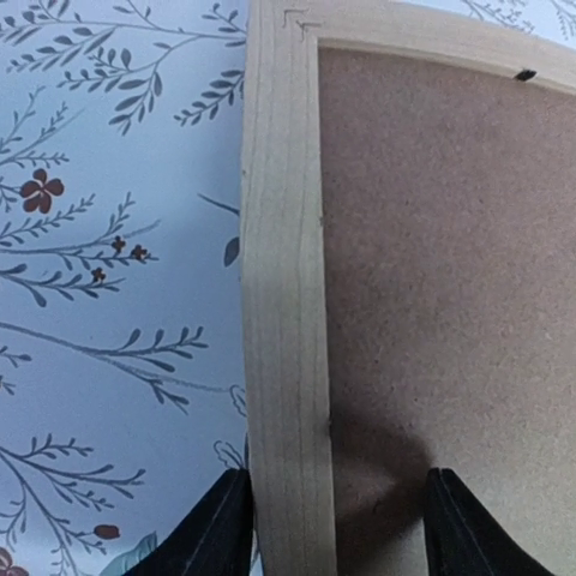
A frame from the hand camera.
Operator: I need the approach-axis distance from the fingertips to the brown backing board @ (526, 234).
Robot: approx. 43mm
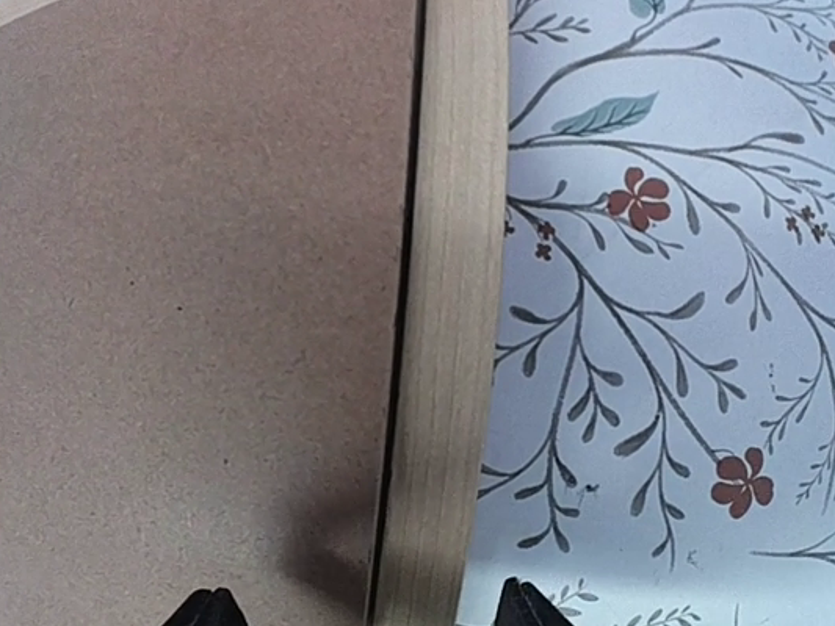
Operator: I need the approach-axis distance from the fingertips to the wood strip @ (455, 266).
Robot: approx. 36mm
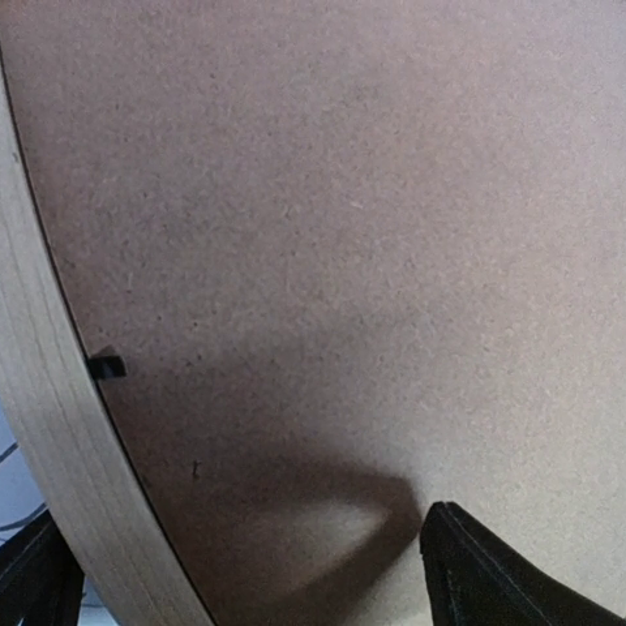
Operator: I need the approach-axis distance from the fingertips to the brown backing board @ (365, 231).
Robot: approx. 39mm
